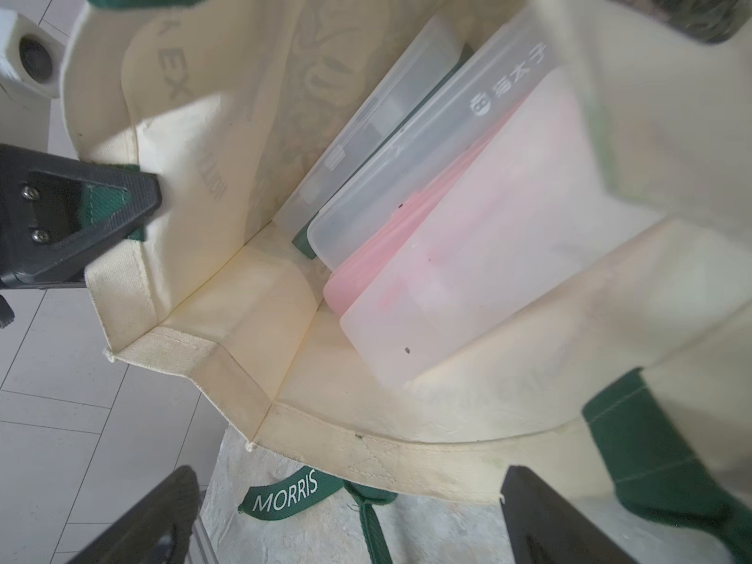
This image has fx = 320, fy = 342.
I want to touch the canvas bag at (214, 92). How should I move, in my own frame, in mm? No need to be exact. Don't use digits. seventy-seven millimetres to the left / one hundred three millimetres up / one hundred thirty-seven millimetres forward
